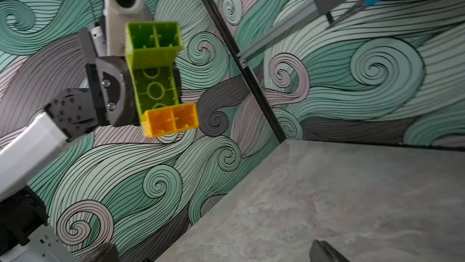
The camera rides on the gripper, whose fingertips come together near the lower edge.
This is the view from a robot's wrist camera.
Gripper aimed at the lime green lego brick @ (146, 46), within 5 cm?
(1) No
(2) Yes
1
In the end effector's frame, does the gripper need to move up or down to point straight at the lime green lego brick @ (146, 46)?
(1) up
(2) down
1
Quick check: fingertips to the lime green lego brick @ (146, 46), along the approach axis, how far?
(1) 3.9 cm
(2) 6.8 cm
2
